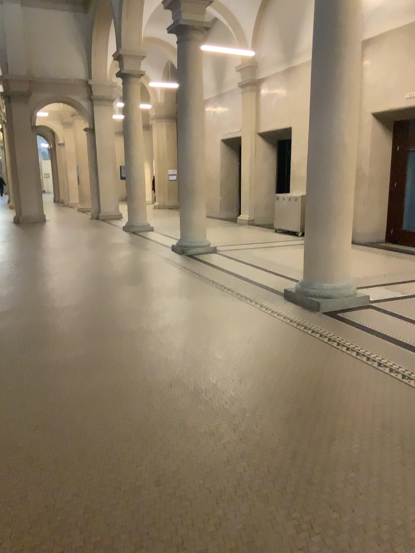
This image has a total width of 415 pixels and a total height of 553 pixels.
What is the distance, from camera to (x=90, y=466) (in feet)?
8.02

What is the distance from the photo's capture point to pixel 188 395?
10.6 feet

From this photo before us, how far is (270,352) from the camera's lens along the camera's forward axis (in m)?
3.99

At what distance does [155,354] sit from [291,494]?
200cm

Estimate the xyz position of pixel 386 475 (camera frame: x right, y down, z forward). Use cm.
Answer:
(93, 106, 237)

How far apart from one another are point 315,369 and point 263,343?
0.68m

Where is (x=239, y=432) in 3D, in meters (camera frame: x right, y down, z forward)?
(0.20, 0.97, 2.76)

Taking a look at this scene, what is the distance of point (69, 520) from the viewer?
6.78 ft

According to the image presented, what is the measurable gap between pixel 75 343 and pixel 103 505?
2.23 m

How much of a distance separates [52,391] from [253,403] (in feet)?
4.71

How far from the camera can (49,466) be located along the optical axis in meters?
2.45

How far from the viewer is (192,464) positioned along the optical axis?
2.46m

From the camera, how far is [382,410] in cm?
299

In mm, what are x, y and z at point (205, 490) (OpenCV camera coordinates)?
(-6, 1083, 2258)

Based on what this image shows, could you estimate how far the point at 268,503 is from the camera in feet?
7.11

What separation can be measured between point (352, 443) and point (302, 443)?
0.94 feet

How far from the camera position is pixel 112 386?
337 cm
